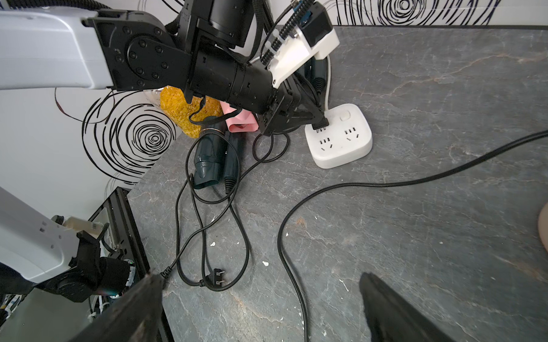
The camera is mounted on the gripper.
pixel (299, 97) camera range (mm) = 281
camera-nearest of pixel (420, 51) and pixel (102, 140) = pixel (420, 51)
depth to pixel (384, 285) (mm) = 85
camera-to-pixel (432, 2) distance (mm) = 417
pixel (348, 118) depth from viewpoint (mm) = 353
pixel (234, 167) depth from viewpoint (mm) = 420
